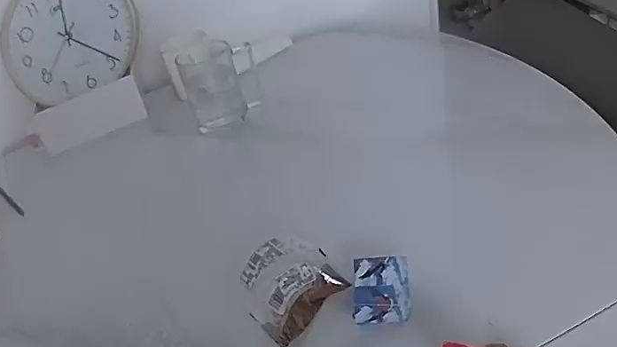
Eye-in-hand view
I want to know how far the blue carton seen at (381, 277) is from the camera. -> 494 mm
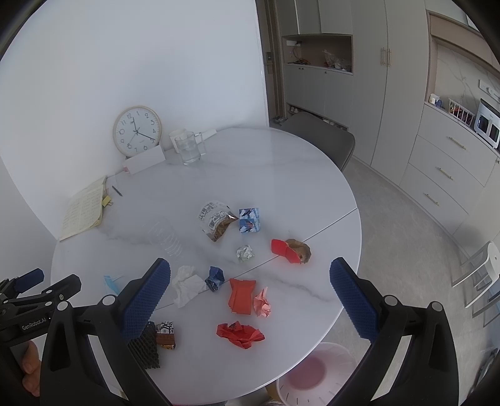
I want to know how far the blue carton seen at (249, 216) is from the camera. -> 482 mm
